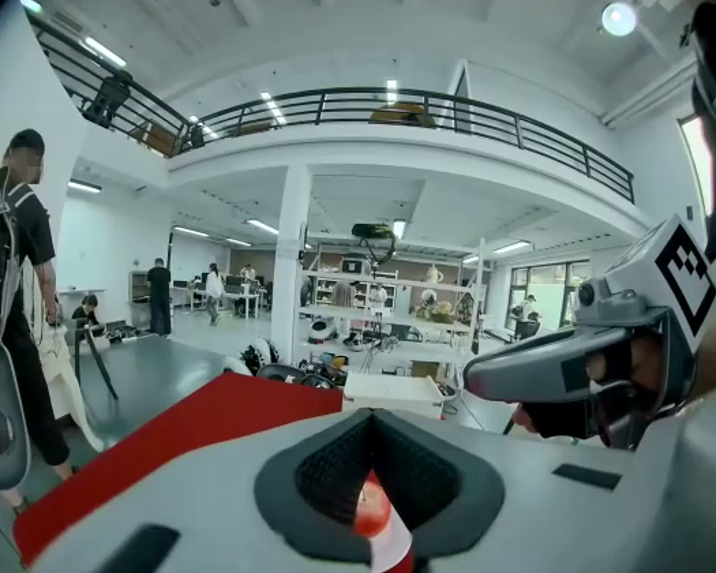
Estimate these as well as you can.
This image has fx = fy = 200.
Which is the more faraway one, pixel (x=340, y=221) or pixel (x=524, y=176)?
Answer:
pixel (x=340, y=221)
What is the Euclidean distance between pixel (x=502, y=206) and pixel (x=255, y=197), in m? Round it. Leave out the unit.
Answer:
4.4
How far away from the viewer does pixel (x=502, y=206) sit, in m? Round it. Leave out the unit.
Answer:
2.9
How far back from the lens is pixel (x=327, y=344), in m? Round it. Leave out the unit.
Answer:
2.4
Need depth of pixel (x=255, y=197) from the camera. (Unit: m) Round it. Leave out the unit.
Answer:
3.7
